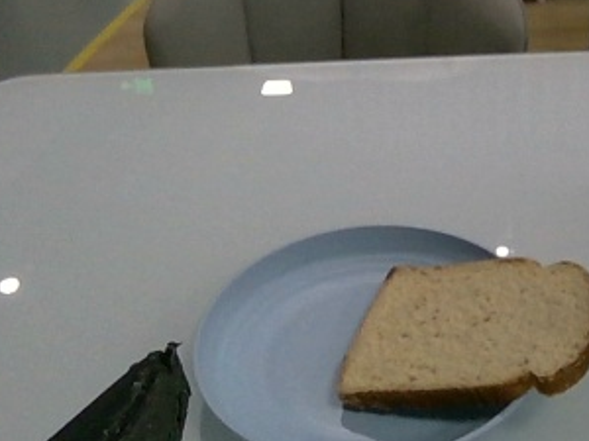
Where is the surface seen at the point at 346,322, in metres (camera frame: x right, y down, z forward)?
(0.033, 0.062, 0.487)

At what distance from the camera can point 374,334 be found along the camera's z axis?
0.449 metres

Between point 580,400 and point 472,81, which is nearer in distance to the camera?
point 580,400

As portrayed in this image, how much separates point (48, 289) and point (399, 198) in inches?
10.28

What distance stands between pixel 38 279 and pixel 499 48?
0.579m

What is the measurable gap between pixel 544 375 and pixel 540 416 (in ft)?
0.175

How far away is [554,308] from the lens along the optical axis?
40.7 cm

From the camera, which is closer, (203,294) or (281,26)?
(203,294)

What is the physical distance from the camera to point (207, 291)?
543 millimetres

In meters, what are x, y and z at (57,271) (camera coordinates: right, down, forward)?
(-0.165, 0.035, 0.587)

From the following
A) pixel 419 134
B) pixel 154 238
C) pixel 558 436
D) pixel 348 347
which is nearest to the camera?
pixel 558 436

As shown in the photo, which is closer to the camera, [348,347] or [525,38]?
[348,347]

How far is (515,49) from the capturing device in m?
0.894

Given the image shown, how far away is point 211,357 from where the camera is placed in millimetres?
458

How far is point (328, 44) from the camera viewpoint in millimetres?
1037

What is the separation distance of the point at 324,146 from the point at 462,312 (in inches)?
11.97

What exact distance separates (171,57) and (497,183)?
525 mm

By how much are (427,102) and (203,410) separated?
42.5cm

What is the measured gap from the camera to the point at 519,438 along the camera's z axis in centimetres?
40.0

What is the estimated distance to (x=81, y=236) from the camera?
625 mm

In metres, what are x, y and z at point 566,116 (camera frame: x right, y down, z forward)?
(0.255, -0.097, 0.706)

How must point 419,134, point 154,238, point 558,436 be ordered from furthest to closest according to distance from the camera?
point 419,134 > point 154,238 > point 558,436

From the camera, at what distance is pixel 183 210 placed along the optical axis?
0.638 metres
